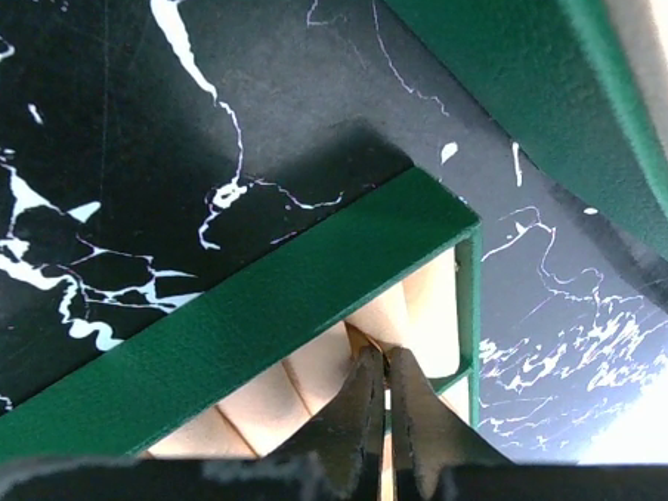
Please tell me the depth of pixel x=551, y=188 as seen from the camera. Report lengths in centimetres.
18.3 centimetres
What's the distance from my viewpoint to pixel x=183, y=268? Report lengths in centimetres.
12.0 centimetres
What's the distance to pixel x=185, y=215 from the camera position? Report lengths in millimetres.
112 millimetres
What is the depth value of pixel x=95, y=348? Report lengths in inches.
4.7 inches
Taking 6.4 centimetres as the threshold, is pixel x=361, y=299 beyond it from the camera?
yes
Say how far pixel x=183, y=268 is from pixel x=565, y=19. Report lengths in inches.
3.5 inches
